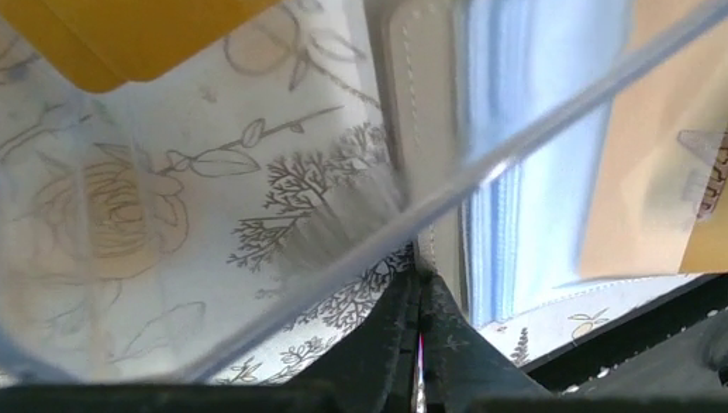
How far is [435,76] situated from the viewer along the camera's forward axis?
0.116 meters

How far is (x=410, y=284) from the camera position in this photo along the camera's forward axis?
132 millimetres

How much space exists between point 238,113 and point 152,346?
58 millimetres

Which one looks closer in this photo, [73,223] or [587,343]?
[73,223]

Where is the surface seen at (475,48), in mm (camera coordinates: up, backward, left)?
(30, -114, -21)

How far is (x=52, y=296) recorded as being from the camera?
0.381 ft

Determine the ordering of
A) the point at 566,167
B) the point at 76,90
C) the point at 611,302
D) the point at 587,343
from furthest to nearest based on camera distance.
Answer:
the point at 587,343 > the point at 611,302 > the point at 566,167 > the point at 76,90

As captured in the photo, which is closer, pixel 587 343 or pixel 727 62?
pixel 727 62

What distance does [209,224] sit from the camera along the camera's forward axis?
4.70 inches

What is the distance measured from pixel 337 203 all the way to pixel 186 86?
0.132 feet

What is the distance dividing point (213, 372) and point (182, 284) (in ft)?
0.100

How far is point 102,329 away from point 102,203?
0.031 m

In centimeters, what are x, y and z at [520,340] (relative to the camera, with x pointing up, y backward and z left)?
(-4.4, -19.4, -5.1)

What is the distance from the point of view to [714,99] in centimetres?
12.6

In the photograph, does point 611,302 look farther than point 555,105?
Yes

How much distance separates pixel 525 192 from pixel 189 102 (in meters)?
0.077

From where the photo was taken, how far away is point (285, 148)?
0.115 meters

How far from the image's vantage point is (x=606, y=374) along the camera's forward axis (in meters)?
0.235

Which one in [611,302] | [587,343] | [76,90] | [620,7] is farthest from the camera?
[587,343]

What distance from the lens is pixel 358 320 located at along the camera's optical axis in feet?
0.505

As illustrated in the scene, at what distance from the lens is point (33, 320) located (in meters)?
0.118

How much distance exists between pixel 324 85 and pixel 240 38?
17 millimetres

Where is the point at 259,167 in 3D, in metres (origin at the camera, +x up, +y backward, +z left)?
(0.007, -0.115, 0.019)
